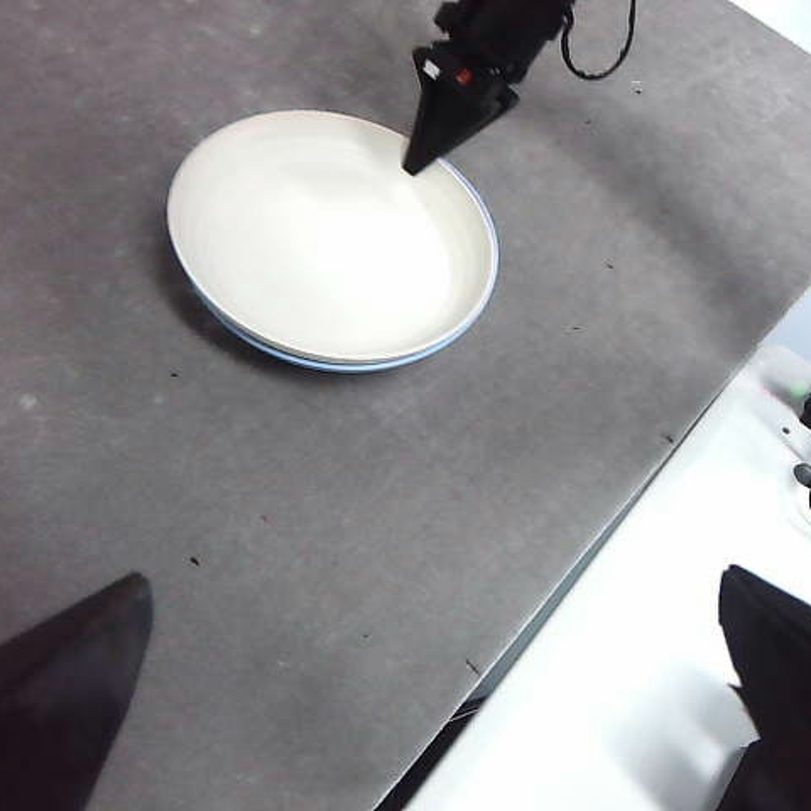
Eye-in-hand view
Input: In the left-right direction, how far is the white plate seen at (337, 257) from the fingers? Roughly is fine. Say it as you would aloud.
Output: Left seventy-one millimetres.
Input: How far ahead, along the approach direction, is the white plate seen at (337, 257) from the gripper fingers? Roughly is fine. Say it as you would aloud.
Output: Four hundred thirty millimetres.
